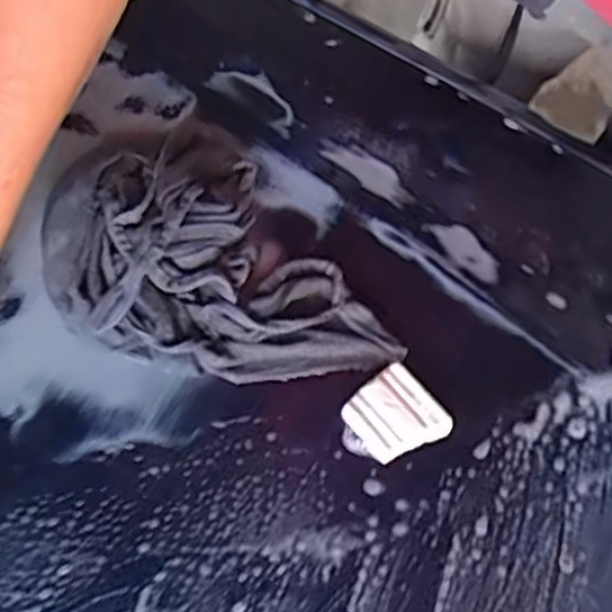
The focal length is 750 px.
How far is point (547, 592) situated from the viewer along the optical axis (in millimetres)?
449

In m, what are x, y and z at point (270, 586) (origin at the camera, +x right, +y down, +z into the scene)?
(-0.020, 0.156, 0.411)

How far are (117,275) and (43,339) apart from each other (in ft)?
0.21

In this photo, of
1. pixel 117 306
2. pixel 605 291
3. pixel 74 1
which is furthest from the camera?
pixel 605 291

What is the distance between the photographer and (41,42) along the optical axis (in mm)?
349

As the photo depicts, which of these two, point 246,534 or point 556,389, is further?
point 556,389

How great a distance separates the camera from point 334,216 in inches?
20.33

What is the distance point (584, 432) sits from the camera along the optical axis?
0.50 m

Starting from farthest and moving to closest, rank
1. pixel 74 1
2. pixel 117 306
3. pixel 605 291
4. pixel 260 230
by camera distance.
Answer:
pixel 605 291
pixel 260 230
pixel 117 306
pixel 74 1

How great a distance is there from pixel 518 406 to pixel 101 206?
0.958 feet

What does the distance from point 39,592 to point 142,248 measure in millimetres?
196

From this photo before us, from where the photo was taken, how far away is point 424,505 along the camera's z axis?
45.0cm

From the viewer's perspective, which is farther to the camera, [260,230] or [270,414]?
[260,230]

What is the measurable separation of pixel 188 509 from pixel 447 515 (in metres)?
0.15

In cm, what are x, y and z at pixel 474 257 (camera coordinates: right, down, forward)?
(11.8, -3.4, 53.8)

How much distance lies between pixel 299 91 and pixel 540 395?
279 millimetres

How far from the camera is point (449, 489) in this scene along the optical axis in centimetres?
45.7

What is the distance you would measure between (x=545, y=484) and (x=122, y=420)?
0.27 metres

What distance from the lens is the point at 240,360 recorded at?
45.2 cm

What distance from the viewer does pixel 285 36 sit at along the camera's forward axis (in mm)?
586

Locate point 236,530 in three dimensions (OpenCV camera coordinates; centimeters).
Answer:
(-4.0, 12.7, 41.8)

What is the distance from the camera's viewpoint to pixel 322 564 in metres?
0.42

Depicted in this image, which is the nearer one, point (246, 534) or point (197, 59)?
point (246, 534)
